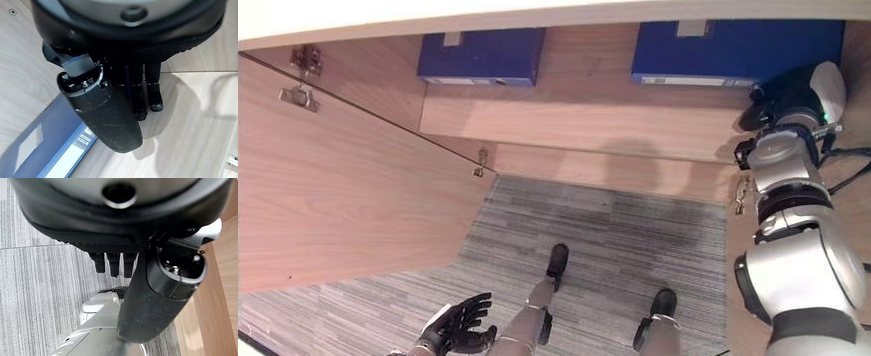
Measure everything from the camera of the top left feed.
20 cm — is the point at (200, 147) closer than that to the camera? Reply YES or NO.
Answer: YES.
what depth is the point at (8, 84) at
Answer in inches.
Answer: 11 in.
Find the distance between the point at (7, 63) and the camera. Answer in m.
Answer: 0.27 m.
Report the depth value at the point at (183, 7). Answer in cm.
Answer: 5 cm.
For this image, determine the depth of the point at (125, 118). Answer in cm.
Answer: 6 cm.
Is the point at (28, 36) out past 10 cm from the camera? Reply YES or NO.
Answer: YES.
